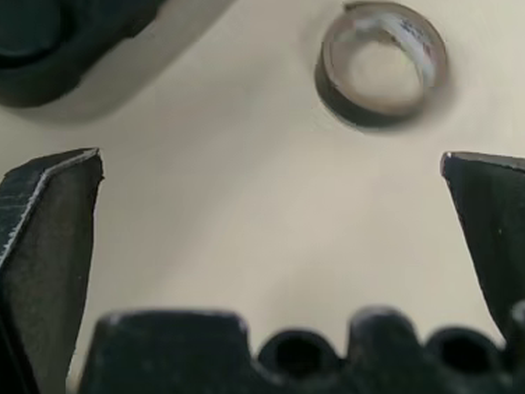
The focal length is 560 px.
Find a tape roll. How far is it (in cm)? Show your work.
Location: (366, 24)
Edges: (342, 119), (417, 13)
Apparent span = √((417 - 342)² + (119 - 13)²) = 130 px
Physical span ≈ 5.5 cm
Depth = focal length × physical span / apparent span = 560 × 5.5 / 130 = 23.7 cm
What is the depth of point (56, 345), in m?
0.07
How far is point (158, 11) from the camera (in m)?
0.24
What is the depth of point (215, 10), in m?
0.24
